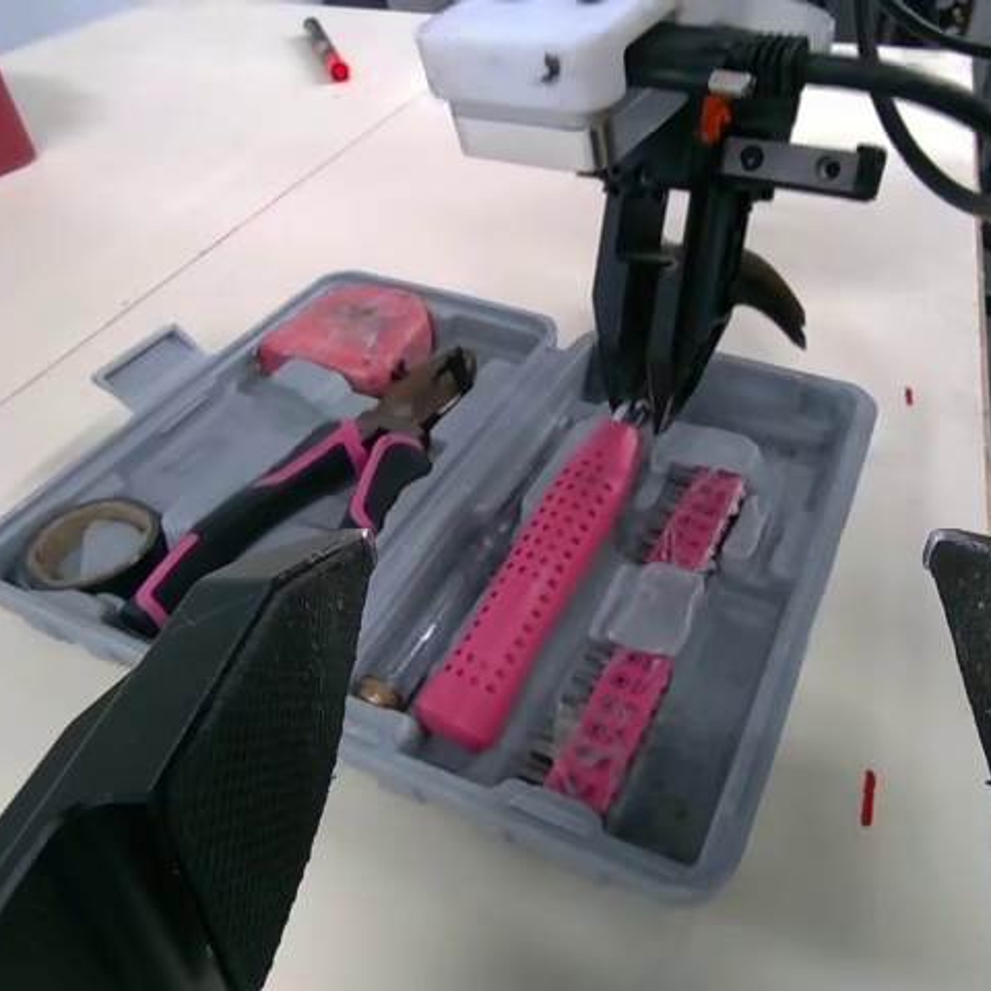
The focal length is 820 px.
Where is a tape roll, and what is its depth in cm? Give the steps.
Position in the image: (54, 541)
Edges: (29, 540), (165, 550)
Size in the image = sqrt((165 - 29)**2 + (550 - 540)**2) = 136 px
Actual size ~ 4.2 cm
Distance = focal length * actual size / size in the image = 820 * 4.2 / 136 = 25.3 cm
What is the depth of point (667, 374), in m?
0.255
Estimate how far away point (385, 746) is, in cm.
20.4
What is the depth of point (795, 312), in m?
0.288
